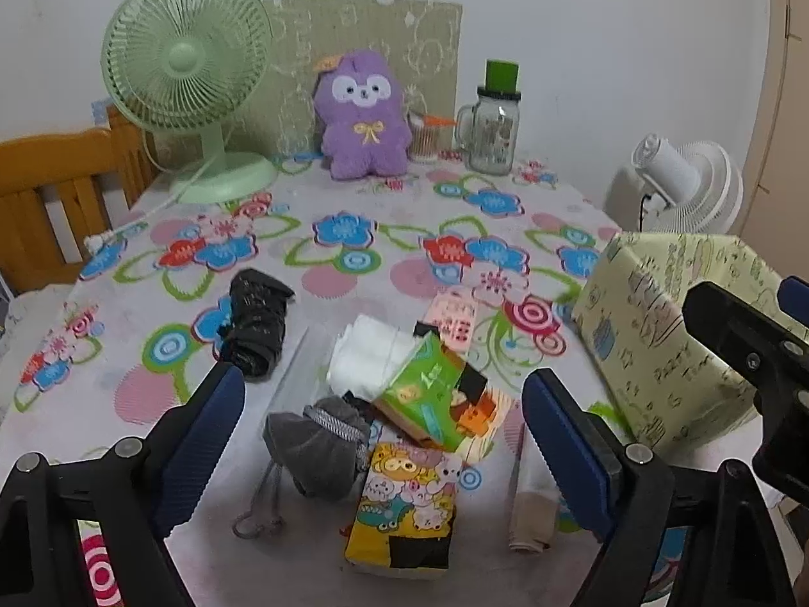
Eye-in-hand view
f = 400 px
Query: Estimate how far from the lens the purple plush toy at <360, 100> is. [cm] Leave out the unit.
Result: 55.4
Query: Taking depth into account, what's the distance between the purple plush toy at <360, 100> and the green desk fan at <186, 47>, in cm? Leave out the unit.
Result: 27.4
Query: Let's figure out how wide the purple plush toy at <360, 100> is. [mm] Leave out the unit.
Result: 122
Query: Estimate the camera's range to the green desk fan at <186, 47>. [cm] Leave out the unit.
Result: 35.4
